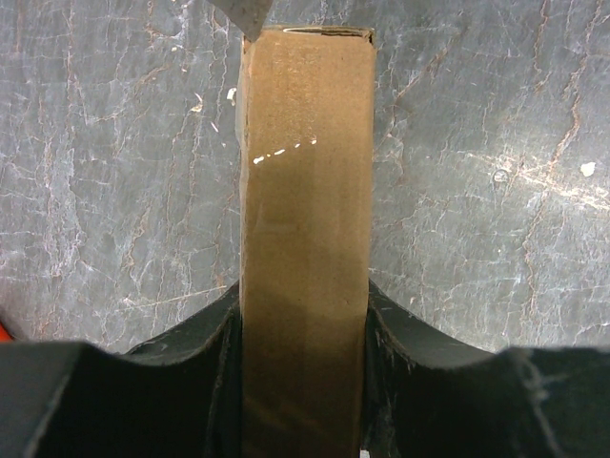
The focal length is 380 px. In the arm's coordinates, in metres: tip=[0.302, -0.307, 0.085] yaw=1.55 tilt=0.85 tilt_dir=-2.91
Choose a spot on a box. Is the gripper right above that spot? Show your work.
Box: pixel (305, 219)
Going straight down, the gripper lands at: (341, 256)
Error right in the image ≈ 0.016 m, after correcting for the viewing angle (in raw pixels, the point is left of the landing spot)
Error up in the image ≈ 0.024 m
Image right, in the arm's axes = (cos(yaw), sin(yaw)) = (cos(1.55), sin(1.55)) = (0.021, 1.000)
Image up, in the arm's axes = (-sin(yaw), cos(yaw)) = (-1.000, 0.021)
Move = error right × image right + error up × image up = 0.016 × (0.021, 1.000) + 0.024 × (-1.000, 0.021) = (-0.024, 0.017) m
New position = tip + move = (0.302, -0.307) + (-0.024, 0.017) = (0.278, -0.290) m
Distance to move = √((-0.024)² + 0.017²) = 0.029 m
Lined up (within 0.02 m)? 0.029 ≥ 0.02, so no
